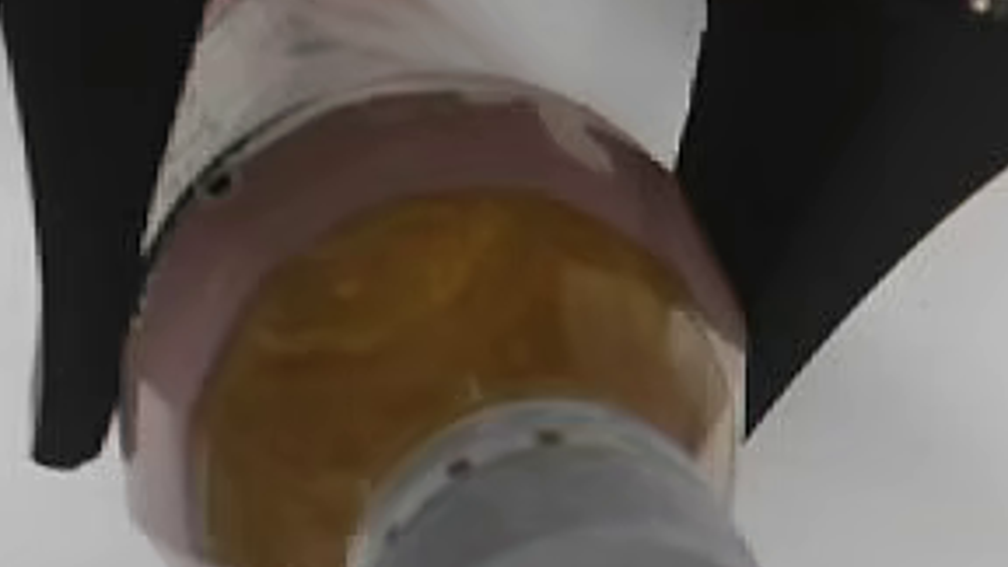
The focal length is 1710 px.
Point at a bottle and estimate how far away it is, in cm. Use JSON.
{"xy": [435, 358], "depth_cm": 13.6}
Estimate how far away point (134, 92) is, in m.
0.142
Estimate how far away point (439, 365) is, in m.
0.136
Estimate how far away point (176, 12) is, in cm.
13.9
